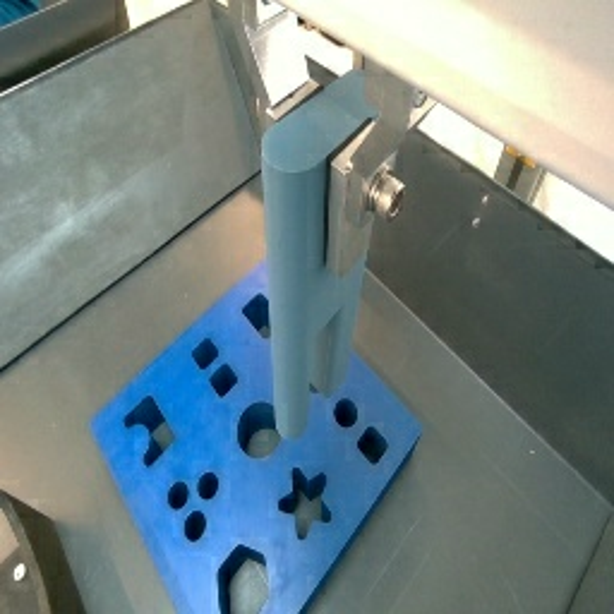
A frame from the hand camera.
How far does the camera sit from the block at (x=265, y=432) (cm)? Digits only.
39.1
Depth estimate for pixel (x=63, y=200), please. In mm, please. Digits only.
461
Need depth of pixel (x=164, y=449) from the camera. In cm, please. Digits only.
38.2
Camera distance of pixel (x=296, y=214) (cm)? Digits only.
11.7
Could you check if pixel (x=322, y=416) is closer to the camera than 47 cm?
yes
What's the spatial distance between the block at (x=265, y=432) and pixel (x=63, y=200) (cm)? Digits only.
33.3
